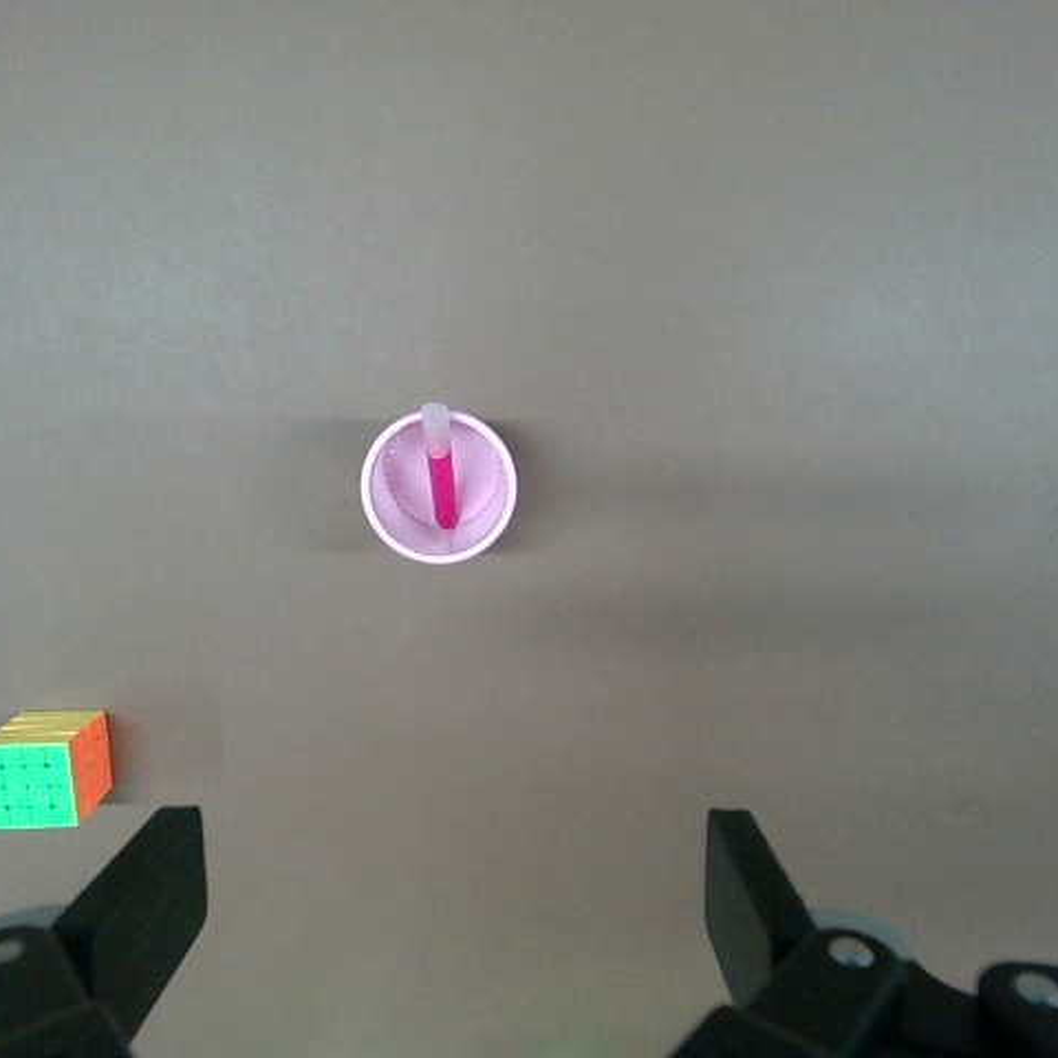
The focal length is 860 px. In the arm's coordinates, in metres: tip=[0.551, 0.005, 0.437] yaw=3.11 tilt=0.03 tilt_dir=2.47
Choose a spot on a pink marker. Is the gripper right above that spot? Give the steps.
Pink marker: at (437, 413)
Going straight down, the gripper lands at: (479, 560)
Offset right in the image ≈ -0.020 m
Offset up in the image ≈ 0.098 m
Image right, in the arm's axes = (cos(yaw), sin(yaw)) = (cos(3.11), sin(3.11)) = (-1.000, 0.032)
Image up, in the arm's axes = (-sin(yaw), cos(yaw)) = (-0.032, -1.000)
Move = offset right · image right + offset up · image up = -0.020 · (-1.000, 0.032) + 0.098 · (-0.032, -1.000) = (0.017, -0.099) m
New position = tip + move = (0.551, 0.005) + (0.017, -0.099) = (0.568, -0.094) m
Distance to move = √(0.017² + (-0.099)²) = 0.100 m
Lined up (within 0.02 m)? 0.100 ≥ 0.02, so no
